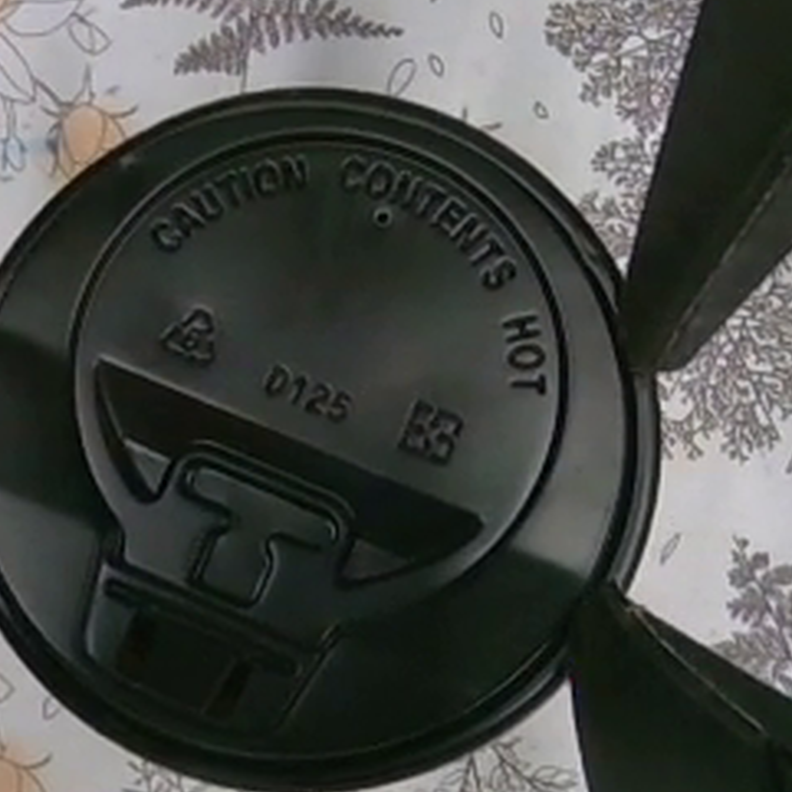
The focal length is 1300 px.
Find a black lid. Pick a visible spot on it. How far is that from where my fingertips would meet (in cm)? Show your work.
Where the fingertips would meet: at (242, 627), depth ≈ 14.9 cm
Black lid: at (307, 428), depth ≈ 15.3 cm
Ahead = object depth − fingertip depth = 15.3 − 14.9 = 0.4 cm
Right of the fingertips ≈ 0.8 cm
Down from the fingertips ≈ -2.3 cm
Distance = √(ahead² + right² + down²) = √(0.4² + 0.8² + (-2.3)²) = 2.5 cm
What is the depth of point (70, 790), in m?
0.27
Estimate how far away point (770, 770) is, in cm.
9.5
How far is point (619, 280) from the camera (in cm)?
15.7
